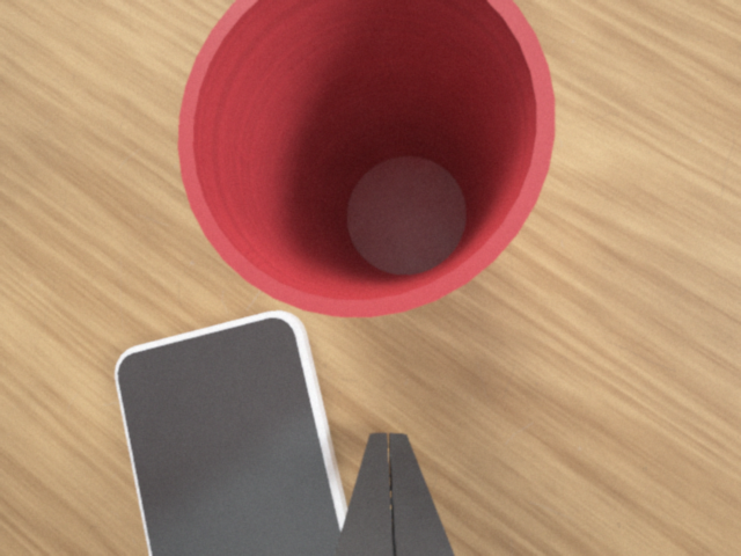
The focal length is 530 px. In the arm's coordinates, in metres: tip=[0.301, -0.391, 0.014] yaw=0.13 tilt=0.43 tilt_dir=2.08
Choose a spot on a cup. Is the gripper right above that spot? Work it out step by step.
Cup: at (365, 146)
Where the gripper would land: (390, 435)
Error right in the picture ~ -0.006 m
Error up in the picture ~ 0.095 m
Picture right, in the arm's axes = (cos(yaw), sin(yaw)) = (cos(0.13), sin(0.13)) = (0.992, 0.130)
Picture up, in the arm's axes = (-sin(yaw), cos(yaw)) = (-0.130, 0.992)
Move = error right * picture right + error up * picture up = -0.006 * (0.992, 0.130) + 0.095 * (-0.130, 0.992) = (-0.018, 0.093) m
Target = tip + move = (0.301, -0.391) + (-0.018, 0.093) = (0.283, -0.298) m
Distance to move = sqrt((-0.018)**2 + 0.093**2) = 0.095 m
Lined up (within 0.02 m)? 0.095 >= 0.02, so no
